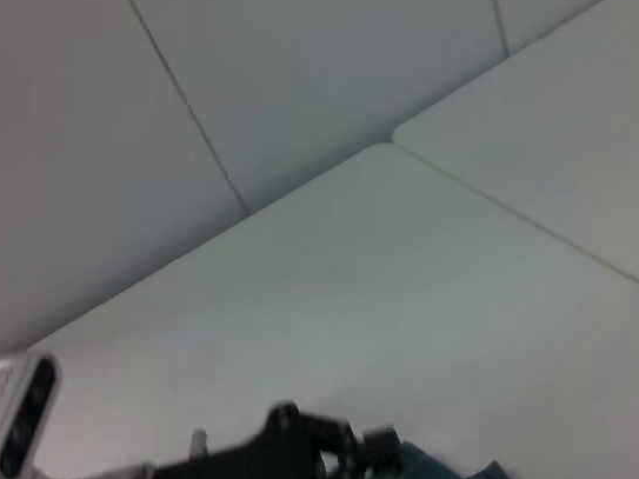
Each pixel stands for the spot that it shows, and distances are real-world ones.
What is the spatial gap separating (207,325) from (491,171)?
322 millimetres

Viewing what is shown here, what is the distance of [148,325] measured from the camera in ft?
2.407

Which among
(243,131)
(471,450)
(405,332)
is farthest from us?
(243,131)

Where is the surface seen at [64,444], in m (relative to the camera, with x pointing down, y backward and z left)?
(0.182, -0.642, 0.226)

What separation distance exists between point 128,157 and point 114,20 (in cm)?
13.9

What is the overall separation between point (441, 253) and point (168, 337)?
0.279 meters

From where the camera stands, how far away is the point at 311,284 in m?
0.687

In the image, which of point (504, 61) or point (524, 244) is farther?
point (504, 61)

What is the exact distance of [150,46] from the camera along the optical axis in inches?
27.70

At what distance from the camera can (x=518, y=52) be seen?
2.905ft

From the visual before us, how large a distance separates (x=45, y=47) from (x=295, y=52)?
0.248 m

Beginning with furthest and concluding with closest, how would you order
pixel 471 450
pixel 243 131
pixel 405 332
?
1. pixel 243 131
2. pixel 405 332
3. pixel 471 450

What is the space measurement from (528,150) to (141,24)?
1.308ft

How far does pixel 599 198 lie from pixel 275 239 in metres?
0.330

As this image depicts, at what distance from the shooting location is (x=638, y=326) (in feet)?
1.658

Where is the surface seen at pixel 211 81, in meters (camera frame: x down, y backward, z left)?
(-0.164, -0.747, 0.112)

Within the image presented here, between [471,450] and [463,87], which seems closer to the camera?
[471,450]

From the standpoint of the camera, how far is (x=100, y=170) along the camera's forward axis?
0.746 m

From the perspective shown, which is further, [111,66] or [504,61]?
[504,61]

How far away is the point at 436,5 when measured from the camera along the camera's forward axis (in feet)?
2.636

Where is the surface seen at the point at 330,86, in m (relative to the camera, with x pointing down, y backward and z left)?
(-0.172, -0.804, -0.012)

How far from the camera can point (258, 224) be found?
0.808m

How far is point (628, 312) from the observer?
1.698 ft
